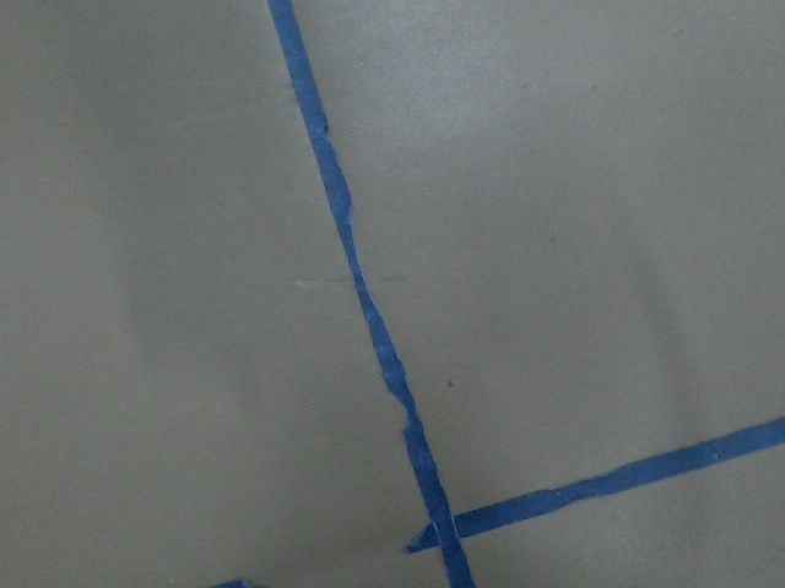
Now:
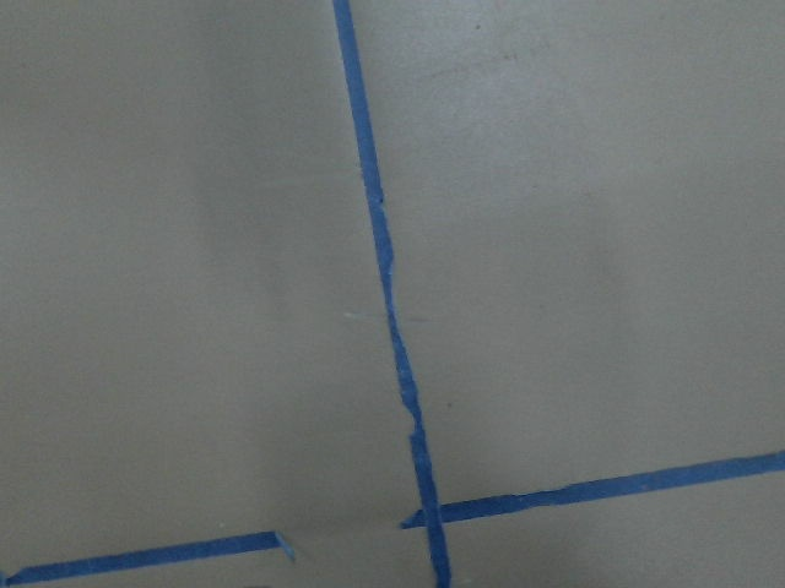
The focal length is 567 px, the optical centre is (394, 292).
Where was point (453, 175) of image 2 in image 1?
[415, 84]
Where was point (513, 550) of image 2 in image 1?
[556, 562]
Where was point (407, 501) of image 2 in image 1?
[411, 516]
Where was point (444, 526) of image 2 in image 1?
[463, 542]
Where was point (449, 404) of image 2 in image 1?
[449, 383]
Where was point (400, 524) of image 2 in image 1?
[406, 548]
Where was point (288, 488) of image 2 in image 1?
[253, 520]
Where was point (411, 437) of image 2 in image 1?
[405, 433]
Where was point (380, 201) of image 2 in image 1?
[325, 130]
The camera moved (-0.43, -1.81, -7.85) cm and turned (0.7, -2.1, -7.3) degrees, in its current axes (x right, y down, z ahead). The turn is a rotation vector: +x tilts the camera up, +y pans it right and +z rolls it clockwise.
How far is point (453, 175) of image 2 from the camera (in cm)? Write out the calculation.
Match in image 1: (415, 84)
Lens distortion: small
With the camera's turn undone = (415, 84) rotated by (-0.7, 2.1, 7.3) degrees = (461, 97)
Disparity in y = 97 - 175 = -78 px
Pixels from centre = 97 - 292 = -195 px
Depth = (focal length * move down - pixels from centre * move ahead) / disparity = (567 * (-1.81) - (-195) * (-7.85)) / (-78) = (-1026.27 - 1530.75) / (-78) = -2557.02 / (-78) = 32.8 cm
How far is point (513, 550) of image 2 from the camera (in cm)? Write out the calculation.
Match in image 1: (556, 562)
Lens distortion: small
With the camera's turn undone = (556, 562) rotated by (-0.7, 2.1, 7.3) degrees = (543, 593)
Disparity in y = 593 - 550 = 43 px
Pixels from centre = 593 - 292 = 301 px
Depth = (focal length * move down - pixels from centre * move ahead) / disparity = (567 * (-1.81) - 301 * (-7.85)) / 43 = (-1026.27 - (-2362.85)) / 43 = 1336.58 / 43 = 31.1 cm
